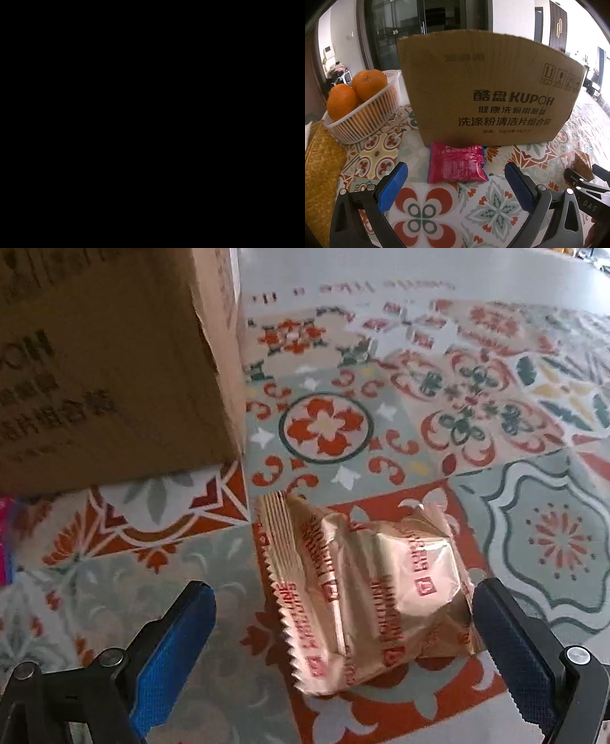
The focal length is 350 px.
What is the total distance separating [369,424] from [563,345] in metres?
0.229

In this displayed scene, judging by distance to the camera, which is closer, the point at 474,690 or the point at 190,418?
the point at 474,690

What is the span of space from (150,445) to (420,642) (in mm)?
135

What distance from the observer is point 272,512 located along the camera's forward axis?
0.116 m

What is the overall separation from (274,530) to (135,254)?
9.9 centimetres

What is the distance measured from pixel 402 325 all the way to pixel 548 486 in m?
0.167

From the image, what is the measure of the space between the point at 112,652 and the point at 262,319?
10.19 inches

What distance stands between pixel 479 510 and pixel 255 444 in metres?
0.116

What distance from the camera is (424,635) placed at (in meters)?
0.099

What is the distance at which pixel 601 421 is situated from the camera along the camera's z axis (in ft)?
0.583

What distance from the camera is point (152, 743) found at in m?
0.101

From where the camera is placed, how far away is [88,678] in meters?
0.062

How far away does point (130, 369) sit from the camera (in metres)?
0.112

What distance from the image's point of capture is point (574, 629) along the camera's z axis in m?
0.110

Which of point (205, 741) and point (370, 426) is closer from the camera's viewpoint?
point (205, 741)

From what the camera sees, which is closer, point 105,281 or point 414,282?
point 105,281

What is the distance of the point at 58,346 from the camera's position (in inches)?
3.76

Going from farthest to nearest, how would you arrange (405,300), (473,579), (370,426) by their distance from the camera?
(405,300)
(370,426)
(473,579)

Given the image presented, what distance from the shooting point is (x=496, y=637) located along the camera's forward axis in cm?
8.5

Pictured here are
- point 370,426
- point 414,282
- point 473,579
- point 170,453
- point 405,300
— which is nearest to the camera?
point 473,579

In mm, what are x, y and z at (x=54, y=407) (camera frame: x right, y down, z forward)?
(-108, -36, 117)

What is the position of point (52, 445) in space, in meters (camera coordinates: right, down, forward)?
(-0.121, -0.023, 0.134)

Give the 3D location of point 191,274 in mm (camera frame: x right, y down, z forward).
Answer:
(-37, -68, 90)
